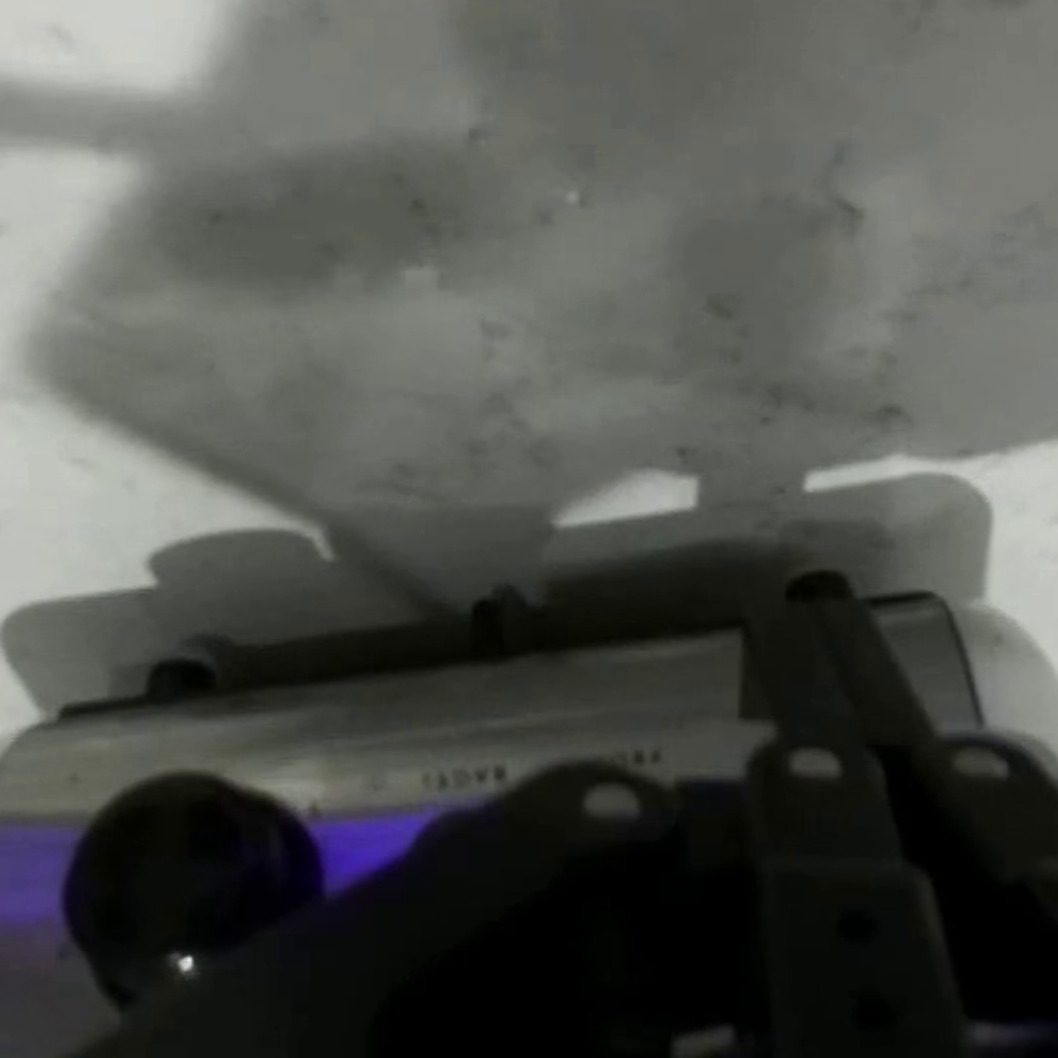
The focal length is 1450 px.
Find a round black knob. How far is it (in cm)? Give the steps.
Pixel: (186, 886)
Endpoints: (70, 930), (287, 807)
Span in pixels = sqrt((287 - 70)^2 + (930 - 807)^2) = 249 px
Real span: about 2.7 cm
Distance = focal length * real span / span in pixels = 1450 * 2.7 / 249 = 15.7 cm
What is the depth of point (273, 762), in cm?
18.6
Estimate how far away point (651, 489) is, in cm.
20.9
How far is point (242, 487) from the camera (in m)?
0.200
